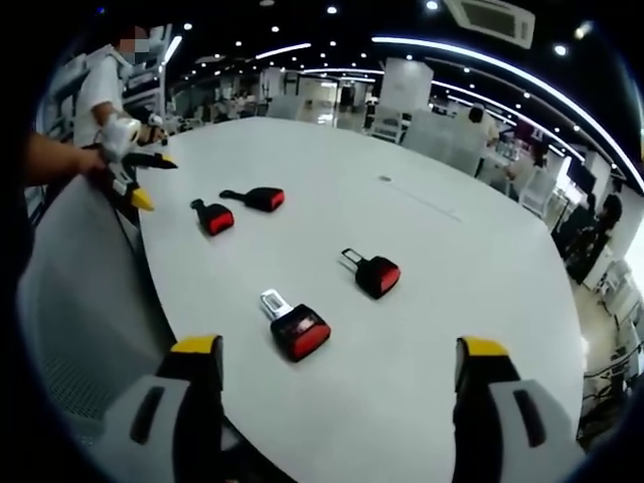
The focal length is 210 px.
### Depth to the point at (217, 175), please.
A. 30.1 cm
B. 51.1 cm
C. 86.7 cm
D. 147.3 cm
B

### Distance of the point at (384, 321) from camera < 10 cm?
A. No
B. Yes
A

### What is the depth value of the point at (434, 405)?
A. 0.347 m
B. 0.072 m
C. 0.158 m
C

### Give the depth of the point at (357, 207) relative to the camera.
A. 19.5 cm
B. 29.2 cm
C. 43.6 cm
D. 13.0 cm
C

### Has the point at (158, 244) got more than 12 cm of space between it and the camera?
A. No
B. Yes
B

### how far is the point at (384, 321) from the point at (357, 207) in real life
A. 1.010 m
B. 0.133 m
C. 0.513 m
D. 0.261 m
D

